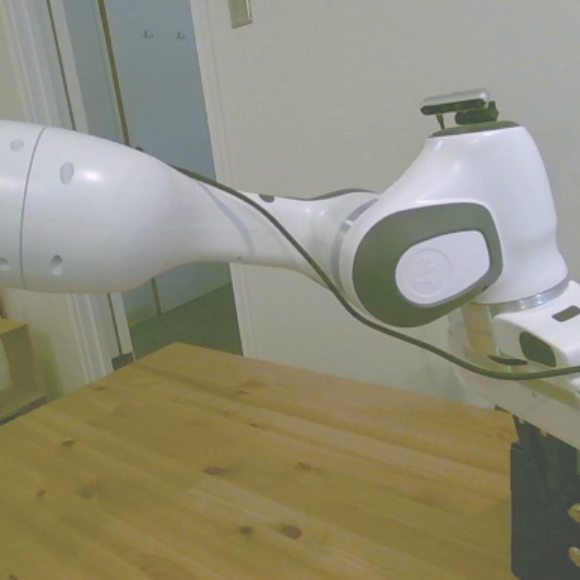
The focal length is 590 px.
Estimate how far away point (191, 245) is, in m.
0.460
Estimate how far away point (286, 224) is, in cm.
50.5
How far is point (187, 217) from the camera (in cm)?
43.7
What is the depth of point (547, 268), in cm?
43.5
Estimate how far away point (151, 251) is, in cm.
38.5
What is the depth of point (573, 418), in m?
0.438
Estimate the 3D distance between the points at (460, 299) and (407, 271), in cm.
4.5
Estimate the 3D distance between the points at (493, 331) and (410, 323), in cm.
7.9
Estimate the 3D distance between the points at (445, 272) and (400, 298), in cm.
3.5
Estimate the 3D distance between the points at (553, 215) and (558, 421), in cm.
15.9
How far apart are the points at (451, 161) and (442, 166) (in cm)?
0.7
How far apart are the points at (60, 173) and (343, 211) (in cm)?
22.1
